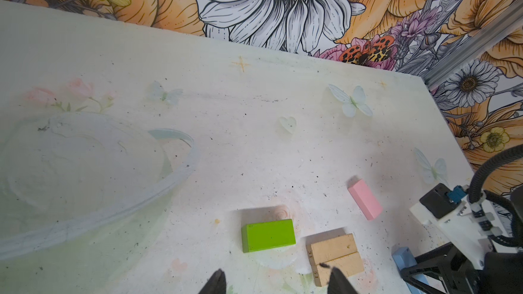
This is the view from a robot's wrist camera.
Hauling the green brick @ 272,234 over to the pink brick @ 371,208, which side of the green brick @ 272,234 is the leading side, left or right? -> Right
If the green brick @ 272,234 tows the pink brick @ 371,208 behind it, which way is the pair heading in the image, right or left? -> Left
